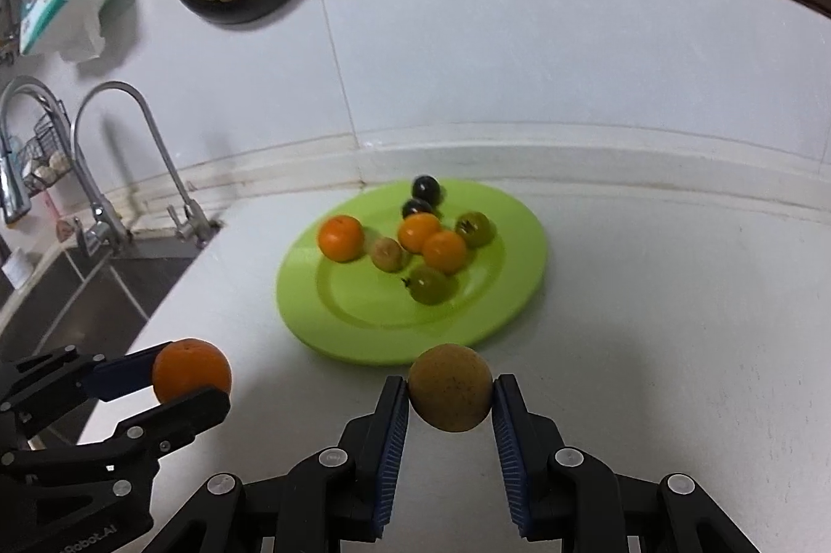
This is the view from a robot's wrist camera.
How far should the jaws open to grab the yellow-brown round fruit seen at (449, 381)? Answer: About 26 mm
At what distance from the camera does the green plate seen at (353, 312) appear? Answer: About 271 mm
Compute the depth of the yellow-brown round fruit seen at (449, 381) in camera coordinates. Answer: About 109 mm
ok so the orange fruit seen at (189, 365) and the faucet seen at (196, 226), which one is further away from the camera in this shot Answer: The faucet
